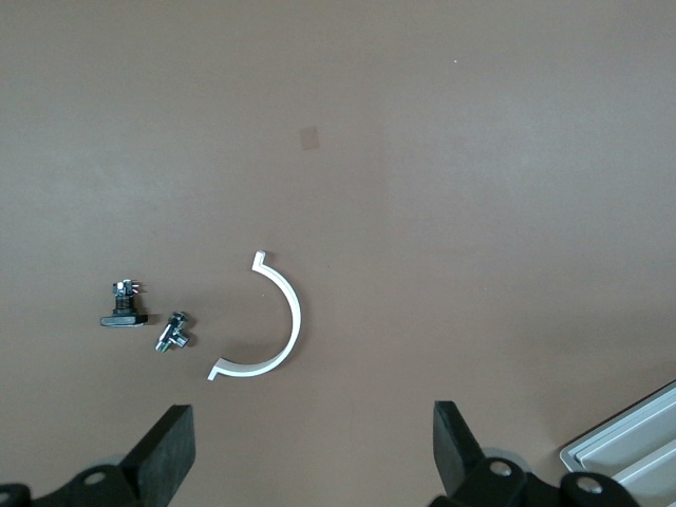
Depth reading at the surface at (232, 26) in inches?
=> 21.1
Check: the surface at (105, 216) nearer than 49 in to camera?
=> Yes
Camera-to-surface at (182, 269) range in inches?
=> 22.6
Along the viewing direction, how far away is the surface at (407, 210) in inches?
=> 21.7
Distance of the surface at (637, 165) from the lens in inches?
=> 21.0
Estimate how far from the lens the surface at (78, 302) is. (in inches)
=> 23.0
